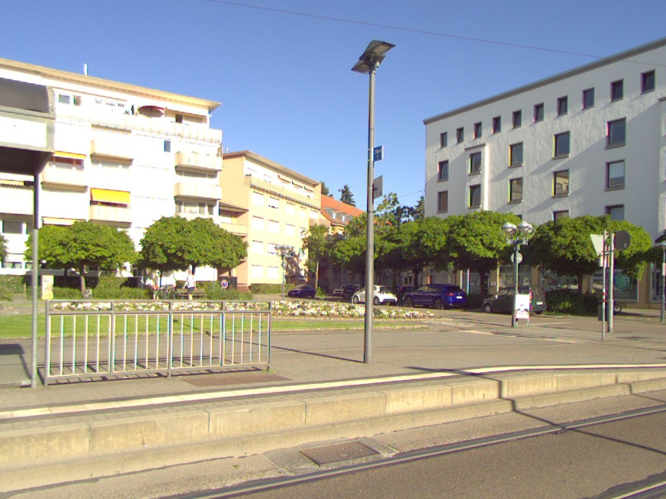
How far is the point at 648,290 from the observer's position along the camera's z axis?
130 feet

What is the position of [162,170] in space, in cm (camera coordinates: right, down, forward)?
(-1622, -720, 5087)

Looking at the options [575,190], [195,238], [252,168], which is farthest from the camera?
[252,168]

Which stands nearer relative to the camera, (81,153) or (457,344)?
(457,344)

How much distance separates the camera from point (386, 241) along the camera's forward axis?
144 ft

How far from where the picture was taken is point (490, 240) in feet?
118

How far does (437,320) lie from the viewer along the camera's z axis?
19972 millimetres

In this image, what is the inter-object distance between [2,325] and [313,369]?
389 inches

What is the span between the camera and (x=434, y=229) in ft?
125

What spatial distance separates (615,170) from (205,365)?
41966 mm

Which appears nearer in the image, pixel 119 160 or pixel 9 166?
pixel 9 166

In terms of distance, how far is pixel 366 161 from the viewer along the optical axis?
8565 mm

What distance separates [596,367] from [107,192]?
151 feet

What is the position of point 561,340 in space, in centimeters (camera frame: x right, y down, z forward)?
(601, 232, 1478)

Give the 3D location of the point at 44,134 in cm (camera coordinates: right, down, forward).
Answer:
(-250, -96, 459)

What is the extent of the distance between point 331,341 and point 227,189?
54316 mm

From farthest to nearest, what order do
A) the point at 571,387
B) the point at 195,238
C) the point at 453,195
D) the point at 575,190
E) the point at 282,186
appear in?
the point at 282,186 > the point at 453,195 > the point at 575,190 > the point at 195,238 > the point at 571,387

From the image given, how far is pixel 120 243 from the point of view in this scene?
32146mm

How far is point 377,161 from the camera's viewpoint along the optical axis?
28.2 ft

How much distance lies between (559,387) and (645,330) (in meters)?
14.1

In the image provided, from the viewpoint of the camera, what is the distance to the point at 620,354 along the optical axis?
37.4 ft

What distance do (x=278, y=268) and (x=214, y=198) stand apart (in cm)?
1833

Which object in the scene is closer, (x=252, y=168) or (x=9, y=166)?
(x=9, y=166)
